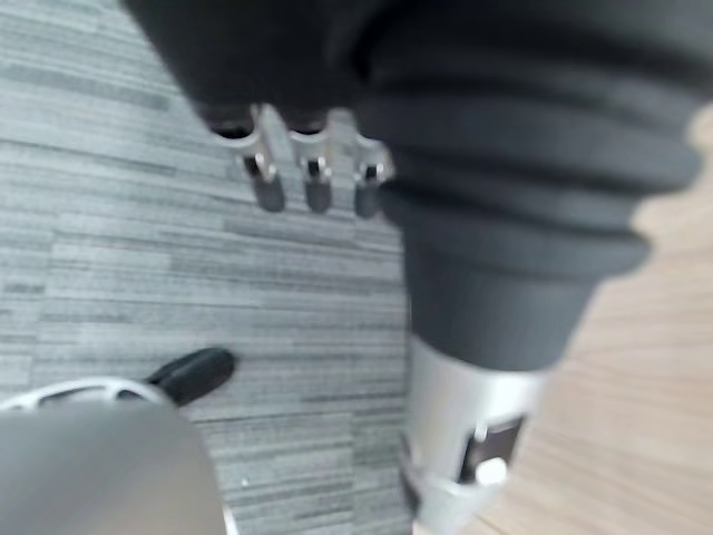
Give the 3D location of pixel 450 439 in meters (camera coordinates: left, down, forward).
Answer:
(-0.017, 0.033, 0.067)

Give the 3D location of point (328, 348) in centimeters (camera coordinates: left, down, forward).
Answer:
(7.3, 13.8, 62.4)

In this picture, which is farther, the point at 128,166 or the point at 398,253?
the point at 398,253

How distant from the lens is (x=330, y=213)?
0.674 meters

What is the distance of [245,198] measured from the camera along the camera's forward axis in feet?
2.019

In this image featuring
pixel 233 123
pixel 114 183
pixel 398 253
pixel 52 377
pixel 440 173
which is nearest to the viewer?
pixel 440 173

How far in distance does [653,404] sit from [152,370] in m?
0.622

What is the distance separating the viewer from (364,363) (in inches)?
25.44

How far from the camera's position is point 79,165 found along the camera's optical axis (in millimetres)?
528

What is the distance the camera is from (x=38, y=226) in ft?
1.622

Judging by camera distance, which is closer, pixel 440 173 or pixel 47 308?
pixel 440 173

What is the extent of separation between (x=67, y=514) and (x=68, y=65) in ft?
2.317

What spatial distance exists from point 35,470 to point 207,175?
0.539 m

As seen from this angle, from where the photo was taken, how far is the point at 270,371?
1.899 feet

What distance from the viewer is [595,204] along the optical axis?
4.4cm

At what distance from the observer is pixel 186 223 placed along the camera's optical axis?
0.571 metres

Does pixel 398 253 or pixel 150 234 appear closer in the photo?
pixel 150 234

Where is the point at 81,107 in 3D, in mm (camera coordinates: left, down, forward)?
(463, -268, 545)

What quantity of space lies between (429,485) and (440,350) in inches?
1.40

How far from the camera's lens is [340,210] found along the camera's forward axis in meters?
0.684

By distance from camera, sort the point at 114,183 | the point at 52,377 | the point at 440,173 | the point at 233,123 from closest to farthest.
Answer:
the point at 440,173, the point at 233,123, the point at 52,377, the point at 114,183

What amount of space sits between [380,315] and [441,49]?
645mm

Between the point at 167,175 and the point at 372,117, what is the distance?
25.09 inches
